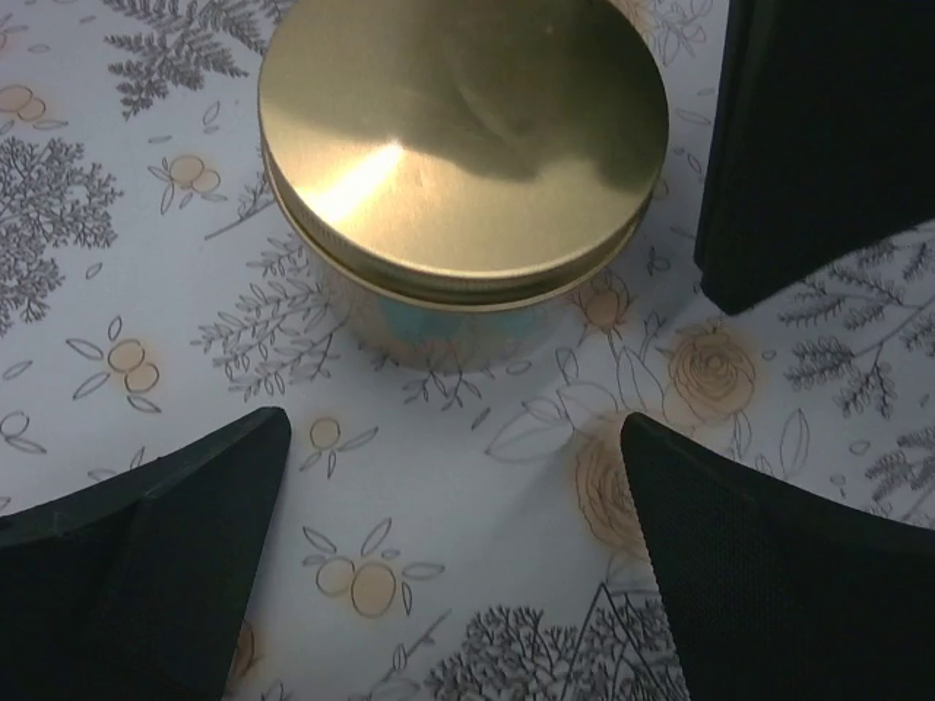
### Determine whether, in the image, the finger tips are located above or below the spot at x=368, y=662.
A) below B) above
B) above

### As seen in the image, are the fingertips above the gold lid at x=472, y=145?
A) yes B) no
B) no

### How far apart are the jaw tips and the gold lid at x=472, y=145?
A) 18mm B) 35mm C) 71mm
C) 71mm

